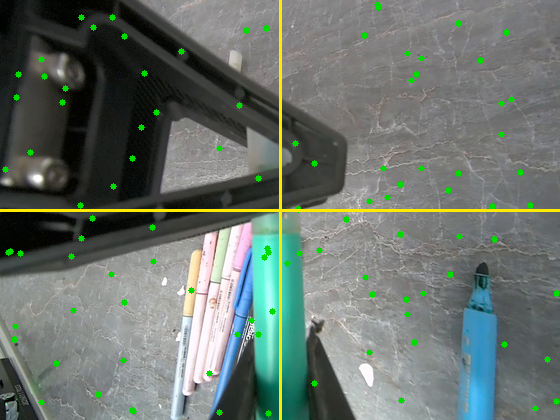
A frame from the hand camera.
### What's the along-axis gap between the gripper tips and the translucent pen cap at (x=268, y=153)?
10 mm

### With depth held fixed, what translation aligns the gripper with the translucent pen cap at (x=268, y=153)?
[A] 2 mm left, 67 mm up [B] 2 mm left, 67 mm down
[A] 2 mm left, 67 mm up

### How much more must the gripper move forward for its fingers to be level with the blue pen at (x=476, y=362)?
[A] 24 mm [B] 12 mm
[A] 24 mm

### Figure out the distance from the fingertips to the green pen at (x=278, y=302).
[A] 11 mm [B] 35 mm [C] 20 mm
[B] 35 mm

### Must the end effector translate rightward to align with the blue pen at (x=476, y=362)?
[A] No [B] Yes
[B] Yes

